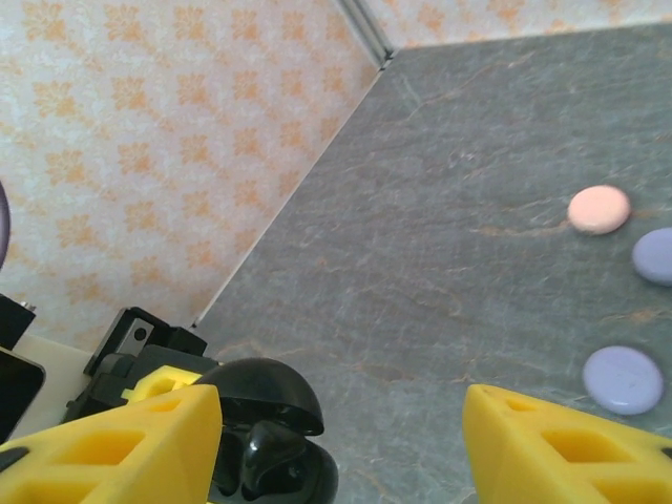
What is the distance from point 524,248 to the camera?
1.374ft

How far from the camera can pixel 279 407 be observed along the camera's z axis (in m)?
0.113

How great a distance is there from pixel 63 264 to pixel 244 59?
43.9 centimetres

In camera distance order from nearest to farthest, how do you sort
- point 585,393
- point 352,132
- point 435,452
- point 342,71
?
point 585,393 → point 435,452 → point 352,132 → point 342,71

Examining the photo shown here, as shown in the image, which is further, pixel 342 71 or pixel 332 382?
pixel 342 71

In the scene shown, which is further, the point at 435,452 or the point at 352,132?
the point at 352,132

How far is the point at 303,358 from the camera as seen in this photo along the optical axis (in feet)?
1.689

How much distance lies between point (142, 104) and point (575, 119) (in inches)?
23.57

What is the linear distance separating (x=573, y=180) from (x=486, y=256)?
11.9 centimetres

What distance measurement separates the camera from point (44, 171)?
0.574 metres

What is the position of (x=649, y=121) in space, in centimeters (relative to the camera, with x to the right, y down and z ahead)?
(31.3, -12.9, 41.1)

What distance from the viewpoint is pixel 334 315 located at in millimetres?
523

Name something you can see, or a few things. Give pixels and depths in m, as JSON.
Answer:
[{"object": "case", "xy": [289, 478], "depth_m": 0.111}]

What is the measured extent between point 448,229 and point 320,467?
405mm

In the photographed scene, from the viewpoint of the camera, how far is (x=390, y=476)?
1.237 feet

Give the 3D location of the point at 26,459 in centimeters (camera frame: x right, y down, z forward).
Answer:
(-4.7, 3.1, 6.1)

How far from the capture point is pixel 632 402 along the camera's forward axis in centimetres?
28.8

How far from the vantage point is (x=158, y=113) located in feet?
2.104
